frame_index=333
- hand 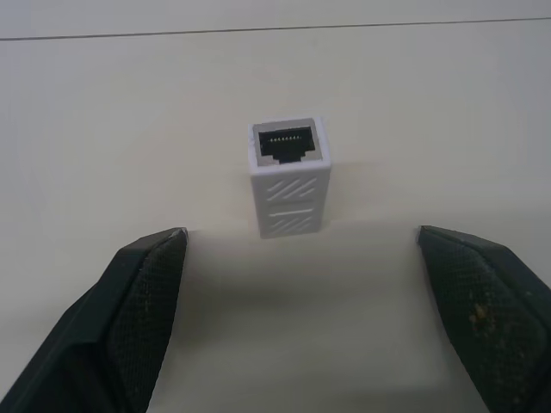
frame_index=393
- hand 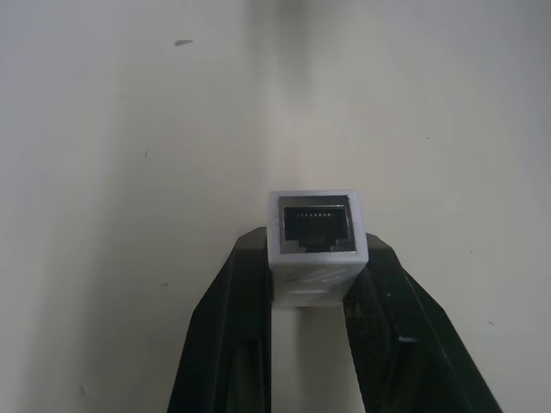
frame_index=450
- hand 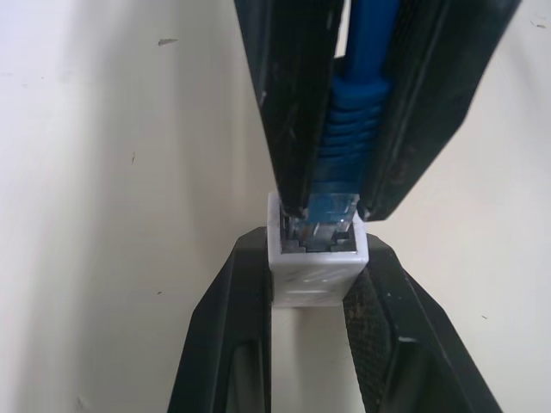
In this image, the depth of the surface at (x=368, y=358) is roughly seven centimetres.
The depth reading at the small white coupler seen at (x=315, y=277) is seven centimetres.
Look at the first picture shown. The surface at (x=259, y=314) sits ten centimetres from the camera.
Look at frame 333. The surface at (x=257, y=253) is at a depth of eleven centimetres.
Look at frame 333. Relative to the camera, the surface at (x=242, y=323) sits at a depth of ten centimetres.
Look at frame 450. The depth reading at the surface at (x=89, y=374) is nine centimetres.
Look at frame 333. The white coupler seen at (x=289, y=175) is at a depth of nine centimetres.
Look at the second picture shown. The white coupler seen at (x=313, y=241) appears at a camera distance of seven centimetres.
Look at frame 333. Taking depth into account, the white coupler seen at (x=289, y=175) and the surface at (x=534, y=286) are six centimetres apart.
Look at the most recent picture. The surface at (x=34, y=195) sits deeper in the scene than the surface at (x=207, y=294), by four centimetres.
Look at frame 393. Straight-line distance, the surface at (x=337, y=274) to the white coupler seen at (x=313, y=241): one centimetre.
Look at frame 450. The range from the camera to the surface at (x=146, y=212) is eleven centimetres.
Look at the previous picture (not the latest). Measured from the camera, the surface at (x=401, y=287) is seven centimetres away.
